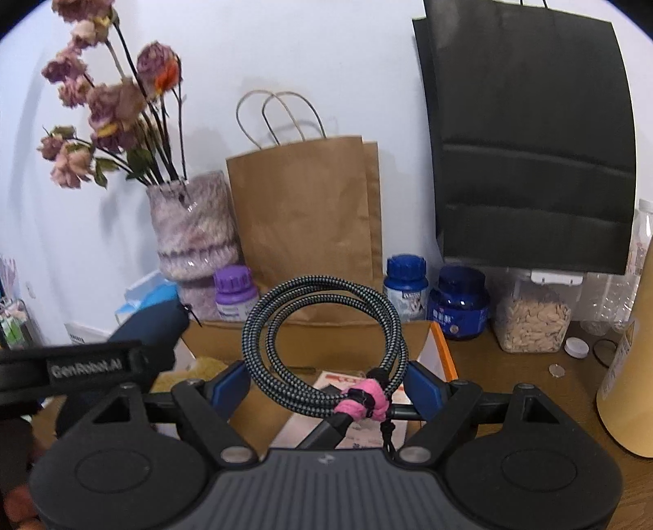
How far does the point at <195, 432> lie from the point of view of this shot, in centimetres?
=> 6.3 cm, roughly.
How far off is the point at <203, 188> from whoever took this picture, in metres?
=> 0.373 m from the camera.
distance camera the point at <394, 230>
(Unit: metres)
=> Depth: 0.426 m.
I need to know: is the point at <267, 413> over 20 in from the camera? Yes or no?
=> no
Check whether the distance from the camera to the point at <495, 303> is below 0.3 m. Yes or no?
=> no
